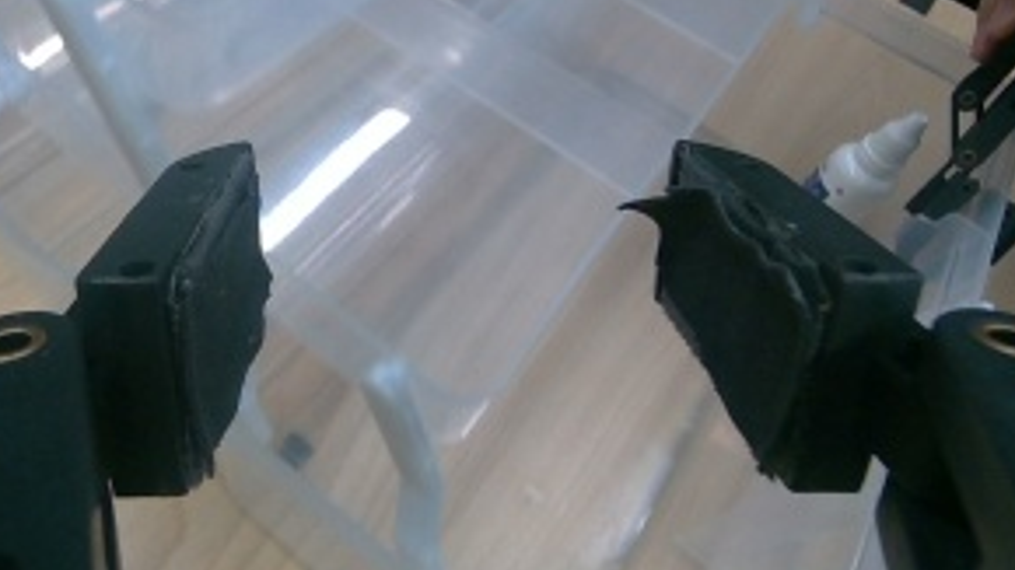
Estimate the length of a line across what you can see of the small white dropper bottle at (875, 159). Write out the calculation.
Real span ≈ 2.4 cm
Edge pixels: (857, 138), (894, 181)
Span in pixels = √((894 - 857)² + (181 - 138)²) = 57 px
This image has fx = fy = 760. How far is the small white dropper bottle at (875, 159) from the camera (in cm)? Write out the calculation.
Depth = focal length × real span / span in pixels = 760 × 2.4 / 57 = 32.0 cm
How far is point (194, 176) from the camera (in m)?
0.098
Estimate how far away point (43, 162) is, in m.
0.340
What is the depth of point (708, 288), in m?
0.094
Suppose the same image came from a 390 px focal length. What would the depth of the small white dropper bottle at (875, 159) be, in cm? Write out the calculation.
Depth = focal length × real span / span in pixels = 390 × 2.4 / 57 = 16.4 cm
